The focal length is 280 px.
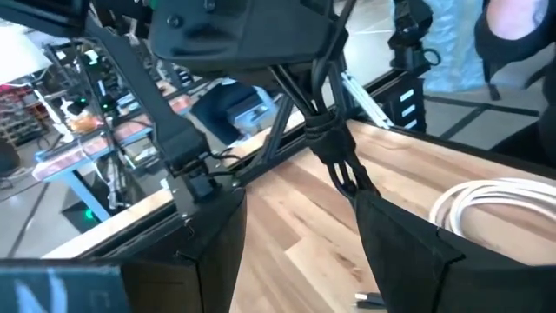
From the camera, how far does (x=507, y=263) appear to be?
0.06 m

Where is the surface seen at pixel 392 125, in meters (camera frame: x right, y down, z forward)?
(0.236, -0.070, 0.593)

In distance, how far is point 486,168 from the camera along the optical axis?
409 mm

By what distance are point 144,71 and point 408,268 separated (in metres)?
0.50

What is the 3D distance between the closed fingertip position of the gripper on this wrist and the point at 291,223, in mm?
351

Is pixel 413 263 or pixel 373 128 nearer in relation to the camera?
pixel 413 263

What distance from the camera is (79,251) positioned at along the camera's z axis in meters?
0.58

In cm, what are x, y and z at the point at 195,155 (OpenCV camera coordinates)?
(-15.4, -0.7, 50.8)

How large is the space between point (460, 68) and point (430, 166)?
206.9cm

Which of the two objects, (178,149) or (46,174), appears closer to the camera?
(178,149)

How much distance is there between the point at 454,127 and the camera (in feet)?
5.95

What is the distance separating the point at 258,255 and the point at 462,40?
225.4 cm

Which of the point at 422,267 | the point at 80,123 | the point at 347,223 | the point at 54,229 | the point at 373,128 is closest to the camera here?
the point at 422,267

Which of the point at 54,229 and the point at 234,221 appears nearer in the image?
the point at 234,221

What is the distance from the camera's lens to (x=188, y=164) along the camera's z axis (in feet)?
1.68

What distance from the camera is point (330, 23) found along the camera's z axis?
10.0cm

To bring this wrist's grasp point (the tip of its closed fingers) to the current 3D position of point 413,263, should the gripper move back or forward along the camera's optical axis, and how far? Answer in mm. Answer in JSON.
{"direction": "back", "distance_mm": 40}

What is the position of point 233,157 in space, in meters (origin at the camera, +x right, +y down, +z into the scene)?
(-0.114, -0.003, 0.681)

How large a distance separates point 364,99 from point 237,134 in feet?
5.40

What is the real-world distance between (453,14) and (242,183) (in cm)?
211.1

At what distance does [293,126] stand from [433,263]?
668 mm

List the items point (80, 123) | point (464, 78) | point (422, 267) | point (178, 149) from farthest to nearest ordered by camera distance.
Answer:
point (464, 78) → point (80, 123) → point (178, 149) → point (422, 267)

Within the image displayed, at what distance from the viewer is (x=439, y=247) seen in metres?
0.06

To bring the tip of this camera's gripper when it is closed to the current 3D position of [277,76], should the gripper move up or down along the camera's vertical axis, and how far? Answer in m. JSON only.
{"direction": "up", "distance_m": 0.056}

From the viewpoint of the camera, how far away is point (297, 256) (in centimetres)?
39.2

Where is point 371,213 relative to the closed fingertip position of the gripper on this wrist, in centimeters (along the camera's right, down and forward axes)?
(1.9, -0.1, -1.8)

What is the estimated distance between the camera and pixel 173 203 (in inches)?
23.25
